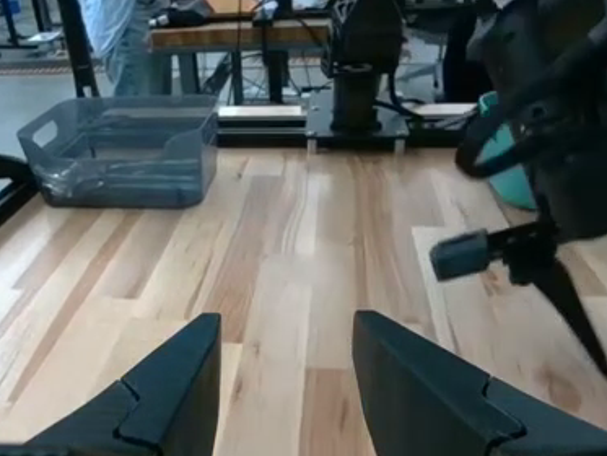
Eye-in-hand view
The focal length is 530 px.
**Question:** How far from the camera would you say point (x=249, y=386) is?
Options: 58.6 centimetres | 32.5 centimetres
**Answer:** 32.5 centimetres

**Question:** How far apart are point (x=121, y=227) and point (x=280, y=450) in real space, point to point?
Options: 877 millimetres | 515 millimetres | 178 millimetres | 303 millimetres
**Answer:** 303 millimetres

